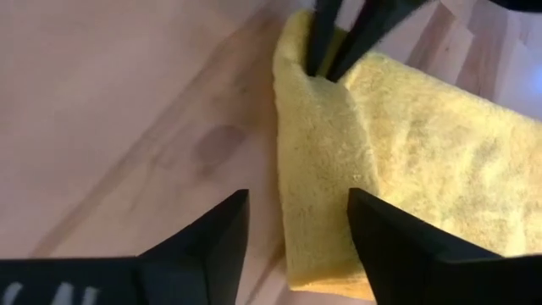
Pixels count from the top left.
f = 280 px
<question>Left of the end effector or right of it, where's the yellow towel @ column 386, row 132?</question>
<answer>Hmm, right.</answer>
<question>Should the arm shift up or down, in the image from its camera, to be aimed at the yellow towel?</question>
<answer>Up, in its own frame.</answer>
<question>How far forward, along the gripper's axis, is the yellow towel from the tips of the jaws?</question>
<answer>Around 6.0 centimetres forward.</answer>
